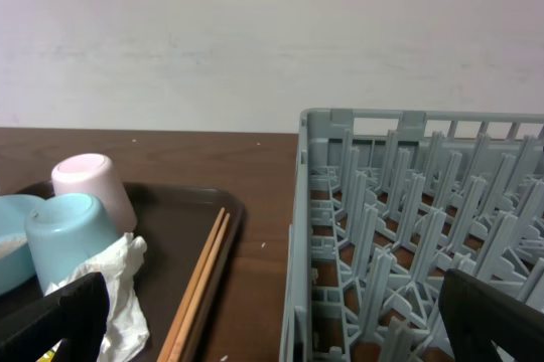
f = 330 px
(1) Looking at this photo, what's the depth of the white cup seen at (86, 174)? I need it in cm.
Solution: Roughly 31.3 centimeters from the viewpoint.
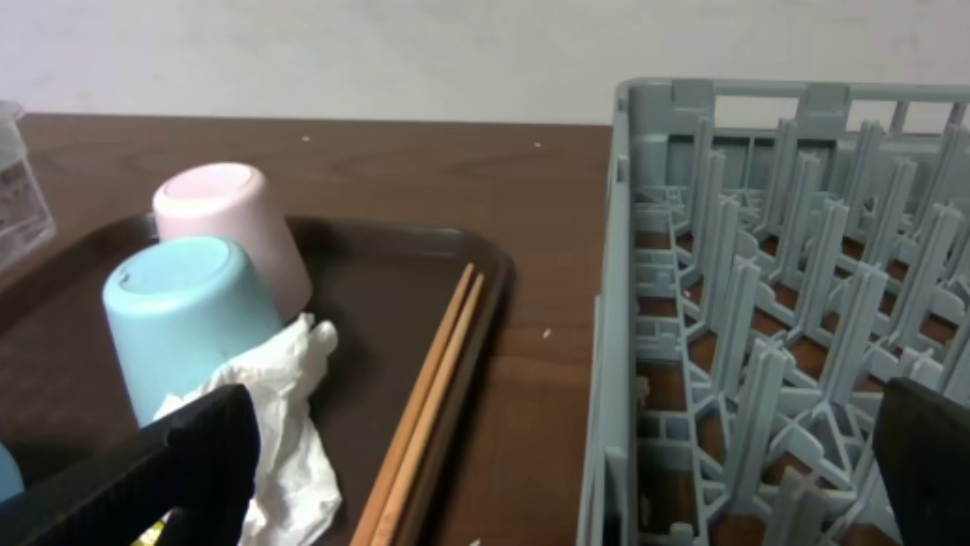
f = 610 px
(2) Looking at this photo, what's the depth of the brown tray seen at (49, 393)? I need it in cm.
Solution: Roughly 31.0 centimeters from the viewpoint.
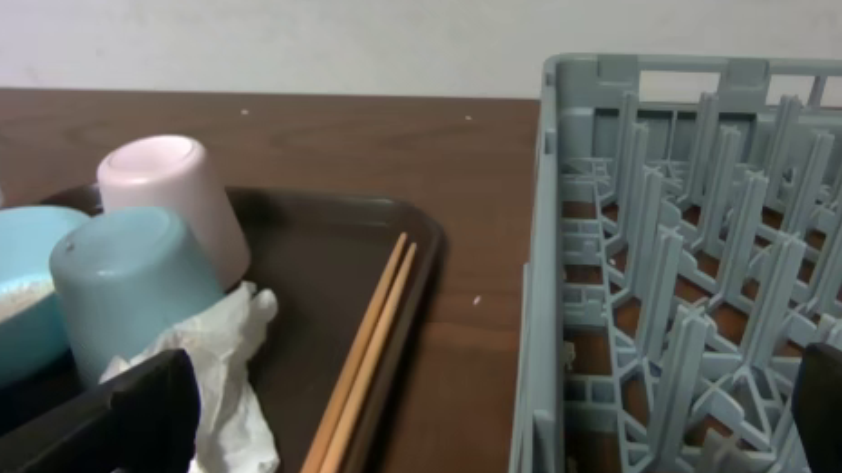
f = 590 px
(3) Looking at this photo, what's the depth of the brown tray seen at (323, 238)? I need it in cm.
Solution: Roughly 40.2 centimeters from the viewpoint.
